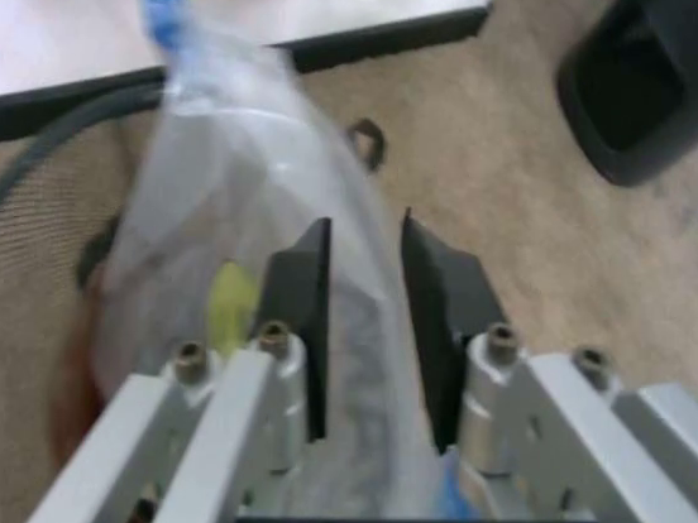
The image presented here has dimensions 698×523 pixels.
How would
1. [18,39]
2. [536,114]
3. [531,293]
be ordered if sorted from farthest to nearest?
[536,114], [531,293], [18,39]

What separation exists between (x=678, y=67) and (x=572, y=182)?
18.1cm

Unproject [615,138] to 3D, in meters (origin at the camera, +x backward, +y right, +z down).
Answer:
(-0.698, 0.446, -0.156)

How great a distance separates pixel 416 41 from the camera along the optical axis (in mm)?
673

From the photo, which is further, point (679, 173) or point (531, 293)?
point (679, 173)

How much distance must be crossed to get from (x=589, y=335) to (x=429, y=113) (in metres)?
0.348

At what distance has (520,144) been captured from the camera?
0.707 m

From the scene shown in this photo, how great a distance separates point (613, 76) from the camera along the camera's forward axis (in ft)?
2.228

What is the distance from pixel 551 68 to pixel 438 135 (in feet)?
1.027

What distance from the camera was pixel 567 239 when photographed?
2.192 ft

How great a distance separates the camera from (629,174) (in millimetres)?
719

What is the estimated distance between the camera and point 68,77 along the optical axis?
426mm

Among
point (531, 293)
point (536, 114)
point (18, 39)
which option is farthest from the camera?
point (536, 114)

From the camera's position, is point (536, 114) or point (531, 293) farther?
point (536, 114)

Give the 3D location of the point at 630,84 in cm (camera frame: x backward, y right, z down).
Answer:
(-66.0, 44.7, -21.2)

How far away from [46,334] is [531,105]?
77.0cm

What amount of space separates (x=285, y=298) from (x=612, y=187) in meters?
0.804

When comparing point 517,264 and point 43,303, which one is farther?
point 517,264

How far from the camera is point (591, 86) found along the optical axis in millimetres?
711

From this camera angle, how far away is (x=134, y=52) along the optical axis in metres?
0.441

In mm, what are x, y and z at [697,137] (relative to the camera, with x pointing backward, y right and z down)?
(-649, 539, -145)

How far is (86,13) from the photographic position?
0.383 metres

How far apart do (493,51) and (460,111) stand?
0.151 meters
